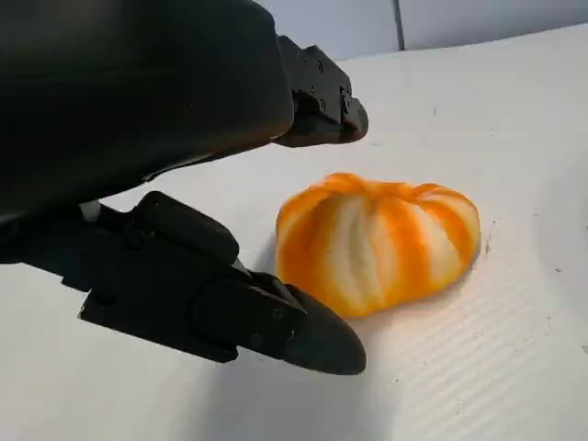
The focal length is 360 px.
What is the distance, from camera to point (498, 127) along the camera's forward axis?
0.276 meters

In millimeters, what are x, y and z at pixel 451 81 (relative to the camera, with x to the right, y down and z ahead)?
(147, -136, 347)

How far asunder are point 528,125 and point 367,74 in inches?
7.89

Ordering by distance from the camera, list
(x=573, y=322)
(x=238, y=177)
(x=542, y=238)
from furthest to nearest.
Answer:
(x=238, y=177), (x=542, y=238), (x=573, y=322)

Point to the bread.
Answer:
[378, 242]

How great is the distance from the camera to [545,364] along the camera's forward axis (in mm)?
148

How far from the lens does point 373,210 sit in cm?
17.8

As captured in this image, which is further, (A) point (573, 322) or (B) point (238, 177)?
(B) point (238, 177)

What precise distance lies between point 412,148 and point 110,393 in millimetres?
268

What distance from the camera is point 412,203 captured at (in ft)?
0.602

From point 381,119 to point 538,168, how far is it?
0.143 meters

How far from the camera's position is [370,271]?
0.561 ft

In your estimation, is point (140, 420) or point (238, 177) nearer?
point (140, 420)

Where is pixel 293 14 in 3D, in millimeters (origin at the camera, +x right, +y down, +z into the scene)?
(-7, -261, 450)

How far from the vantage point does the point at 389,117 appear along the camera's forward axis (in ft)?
1.098

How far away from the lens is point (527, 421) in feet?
0.448

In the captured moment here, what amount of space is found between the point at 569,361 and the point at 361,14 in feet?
1.346

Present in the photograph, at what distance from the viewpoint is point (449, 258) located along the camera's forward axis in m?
0.176
